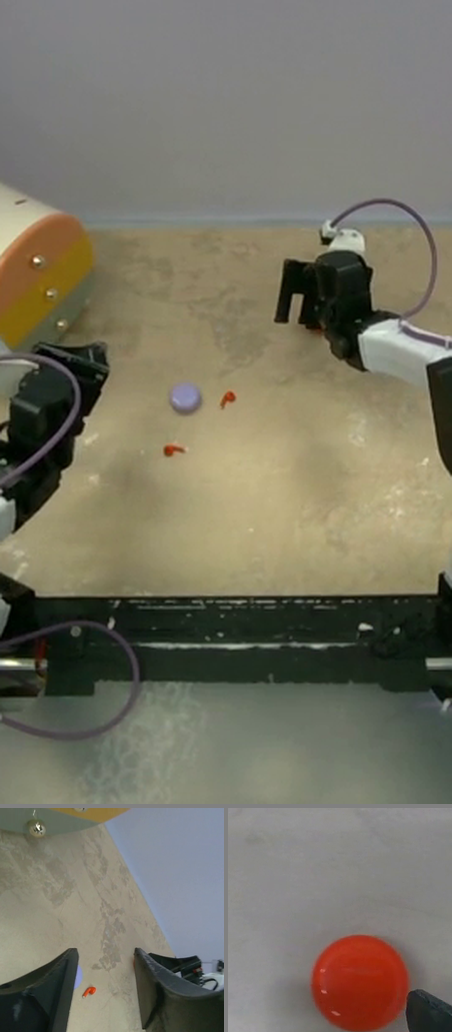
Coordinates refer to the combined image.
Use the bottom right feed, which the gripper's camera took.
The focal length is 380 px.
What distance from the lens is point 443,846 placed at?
21.9cm

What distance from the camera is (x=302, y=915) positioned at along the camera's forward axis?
0.216 m

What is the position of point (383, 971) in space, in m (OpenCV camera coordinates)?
(0.021, 0.025, 0.186)

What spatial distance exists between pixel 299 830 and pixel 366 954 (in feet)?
0.282

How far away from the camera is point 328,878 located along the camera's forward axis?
21.9cm

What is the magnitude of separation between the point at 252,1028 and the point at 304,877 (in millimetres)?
90

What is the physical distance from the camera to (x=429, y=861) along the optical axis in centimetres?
21.7

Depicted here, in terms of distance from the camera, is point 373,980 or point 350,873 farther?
point 350,873

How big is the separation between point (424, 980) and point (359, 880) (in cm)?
6.5

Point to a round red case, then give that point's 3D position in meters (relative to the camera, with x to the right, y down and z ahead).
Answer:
(360,982), at (0.010, 0.030, 0.187)

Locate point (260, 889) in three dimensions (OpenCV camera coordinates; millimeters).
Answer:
(-46, -18, 221)

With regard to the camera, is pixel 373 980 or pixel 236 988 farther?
pixel 236 988

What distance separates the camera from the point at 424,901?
213mm

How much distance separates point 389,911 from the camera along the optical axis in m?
0.213

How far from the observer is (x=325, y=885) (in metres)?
0.218

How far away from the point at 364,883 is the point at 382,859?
16mm

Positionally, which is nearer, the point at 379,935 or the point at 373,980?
the point at 373,980

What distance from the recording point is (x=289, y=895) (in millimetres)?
219
